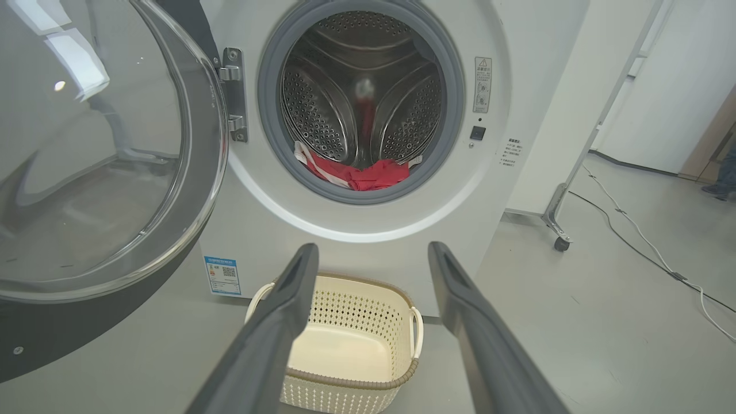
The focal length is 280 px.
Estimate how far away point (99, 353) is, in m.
0.49
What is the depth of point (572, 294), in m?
0.88
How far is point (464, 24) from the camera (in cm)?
38.7
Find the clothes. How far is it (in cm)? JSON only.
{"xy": [359, 172], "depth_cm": 56.9}
